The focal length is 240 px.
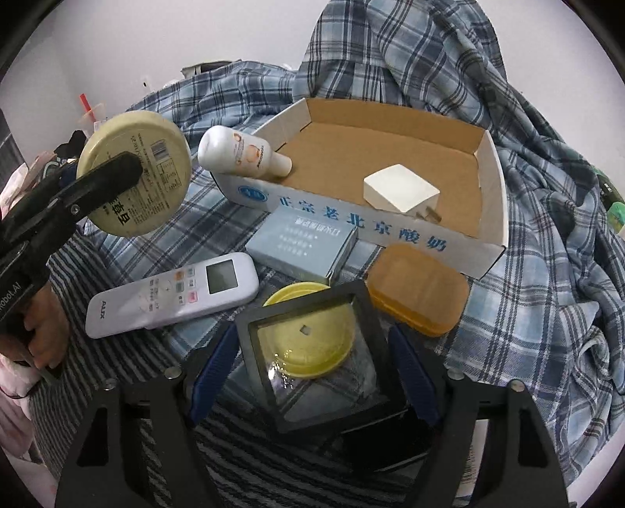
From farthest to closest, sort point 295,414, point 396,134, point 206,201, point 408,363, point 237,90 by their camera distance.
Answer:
point 237,90 > point 396,134 > point 206,201 > point 295,414 > point 408,363

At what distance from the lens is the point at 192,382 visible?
6.6 cm

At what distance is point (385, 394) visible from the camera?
9.5 cm

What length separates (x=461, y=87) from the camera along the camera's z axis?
0.569 feet

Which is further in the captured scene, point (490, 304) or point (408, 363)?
point (490, 304)

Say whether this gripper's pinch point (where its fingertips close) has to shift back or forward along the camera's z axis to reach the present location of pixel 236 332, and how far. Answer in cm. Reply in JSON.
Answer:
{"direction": "back", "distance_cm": 2.4}

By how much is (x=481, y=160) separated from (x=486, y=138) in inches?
1.02

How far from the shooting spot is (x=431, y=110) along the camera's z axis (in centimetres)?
21.5

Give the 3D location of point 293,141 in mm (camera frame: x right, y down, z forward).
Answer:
(-22, -150, 275)

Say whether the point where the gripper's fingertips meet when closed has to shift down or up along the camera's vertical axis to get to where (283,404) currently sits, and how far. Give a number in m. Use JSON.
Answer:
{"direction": "down", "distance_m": 0.042}

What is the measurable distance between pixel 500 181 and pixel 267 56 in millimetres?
513

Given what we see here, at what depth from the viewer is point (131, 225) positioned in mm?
109

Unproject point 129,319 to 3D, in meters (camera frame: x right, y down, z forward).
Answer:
(-0.123, 0.039, 0.125)

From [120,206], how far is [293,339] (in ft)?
0.409

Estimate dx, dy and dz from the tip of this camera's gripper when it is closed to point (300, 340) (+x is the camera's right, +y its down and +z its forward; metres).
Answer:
(-0.007, 0.008, 0.003)

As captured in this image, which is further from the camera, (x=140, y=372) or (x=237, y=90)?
(x=237, y=90)

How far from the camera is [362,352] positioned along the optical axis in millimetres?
115

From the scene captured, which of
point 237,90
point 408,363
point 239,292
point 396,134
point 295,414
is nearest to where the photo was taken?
point 408,363

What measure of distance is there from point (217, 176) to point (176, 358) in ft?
0.506

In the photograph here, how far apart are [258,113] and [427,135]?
0.237m

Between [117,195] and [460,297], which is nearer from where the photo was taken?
[117,195]

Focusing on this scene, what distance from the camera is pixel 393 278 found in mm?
137

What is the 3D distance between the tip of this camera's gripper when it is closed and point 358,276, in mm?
49

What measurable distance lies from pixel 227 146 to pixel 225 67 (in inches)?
12.85

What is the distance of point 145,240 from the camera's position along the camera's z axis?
21.7 cm

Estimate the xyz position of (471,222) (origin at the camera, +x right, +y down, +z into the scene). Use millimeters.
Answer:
(135, -32, 169)

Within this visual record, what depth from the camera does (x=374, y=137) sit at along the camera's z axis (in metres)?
0.258
